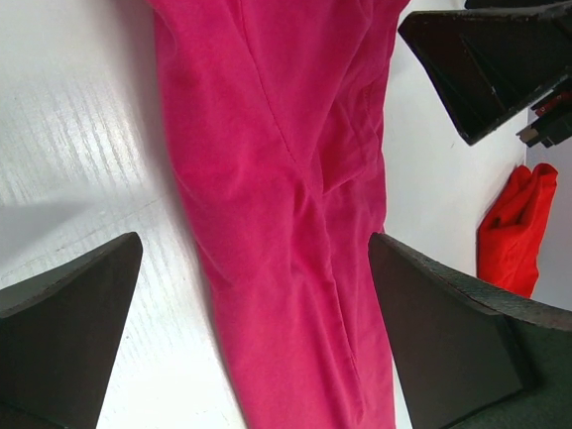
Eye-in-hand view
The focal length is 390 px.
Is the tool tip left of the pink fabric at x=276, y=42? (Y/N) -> Y
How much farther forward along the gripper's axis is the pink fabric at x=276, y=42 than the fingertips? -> Around 0.109 m to go.
